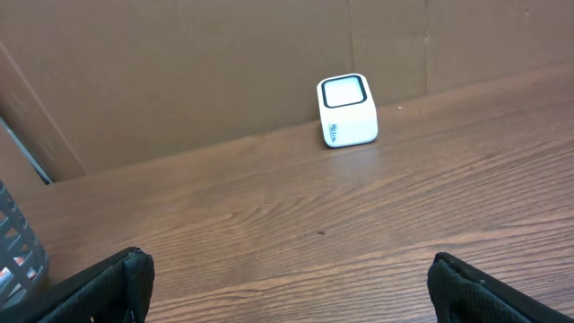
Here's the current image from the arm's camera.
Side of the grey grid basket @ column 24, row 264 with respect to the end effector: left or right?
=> Left, no doubt.
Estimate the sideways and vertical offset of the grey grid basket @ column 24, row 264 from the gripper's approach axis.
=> Move the gripper 0.27 m to the left and 0.15 m down.
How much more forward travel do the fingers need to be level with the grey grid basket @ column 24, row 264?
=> 0.15 m.
